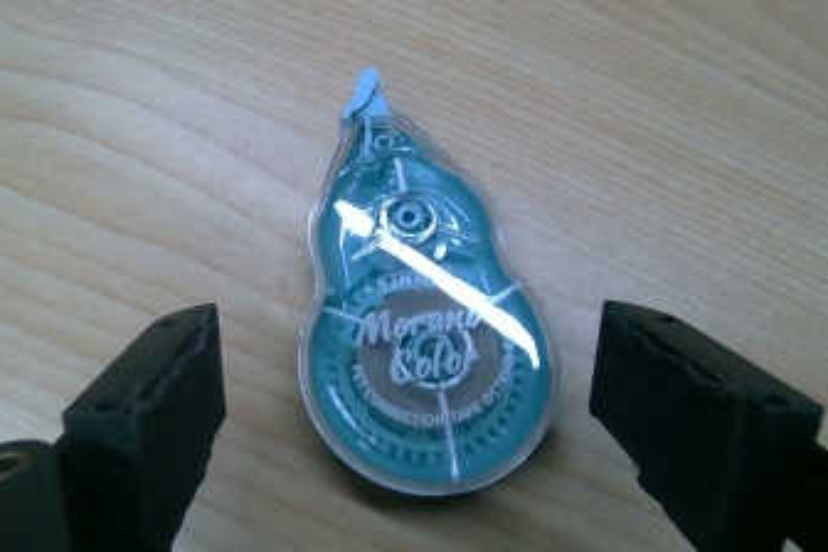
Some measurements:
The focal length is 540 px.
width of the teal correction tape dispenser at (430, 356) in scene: 1.8 inches
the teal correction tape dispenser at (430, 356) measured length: 2.8 inches
